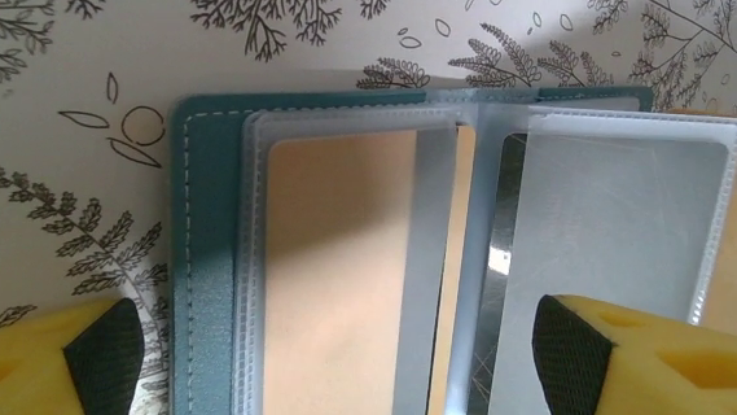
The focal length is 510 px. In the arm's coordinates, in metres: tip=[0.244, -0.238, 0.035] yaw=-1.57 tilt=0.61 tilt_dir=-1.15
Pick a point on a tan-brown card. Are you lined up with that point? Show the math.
Tan-brown card: at (336, 278)
Going straight down, the gripper lands at: (303, 292)
Gap right in the image ~ 0.008 m
Gap up in the image ~ 0.001 m
Image right, in the arm's axes = (cos(yaw), sin(yaw)) = (cos(-1.57), sin(-1.57)) = (0.001, -1.000)
Image up, in the arm's axes = (-sin(yaw), cos(yaw)) = (1.000, 0.001)
Move = gap right * image right + gap up * image up = 0.008 * (0.001, -1.000) + 0.001 * (1.000, 0.001) = (0.001, -0.008) m
Goal = tip + move = (0.244, -0.238) + (0.001, -0.008) = (0.245, -0.246) m
Distance to move = sqrt(0.001**2 + (-0.008)**2) = 0.008 m
Lined up (within 0.02 m)? 0.008 < 0.02, so yes
